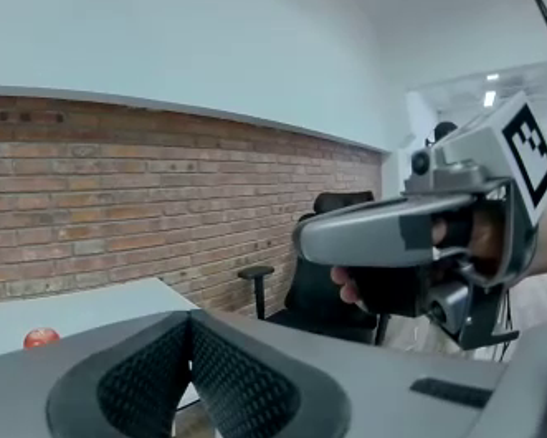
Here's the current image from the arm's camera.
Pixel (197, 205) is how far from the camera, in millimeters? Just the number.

1024

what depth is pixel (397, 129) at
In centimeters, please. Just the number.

281.1

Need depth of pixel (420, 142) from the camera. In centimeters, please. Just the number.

281.2

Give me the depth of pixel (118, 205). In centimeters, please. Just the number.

75.8

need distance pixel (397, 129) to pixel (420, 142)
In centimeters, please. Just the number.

31.2

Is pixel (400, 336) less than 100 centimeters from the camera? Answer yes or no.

no

